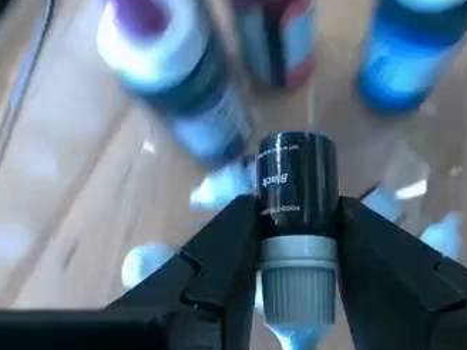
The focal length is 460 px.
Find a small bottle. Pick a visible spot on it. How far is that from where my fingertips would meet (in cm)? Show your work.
Where the fingertips would meet: pixel (303, 221), depth ≈ 11.0 cm
Small bottle: pixel (158, 43), depth ≈ 12.6 cm
Forward = object depth − fingertip depth = 12.6 − 11.0 = 1.6 cm
Right of the fingertips ≈ -3.8 cm
Down from the fingertips ≈ -4.6 cm
Straight-line distance = √(forward² + right² + down²) = √(1.6² + (-3.8)² + (-4.6)²) = 6.2 cm
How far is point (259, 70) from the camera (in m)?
0.201
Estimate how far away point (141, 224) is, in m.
0.214
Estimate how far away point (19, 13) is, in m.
0.260
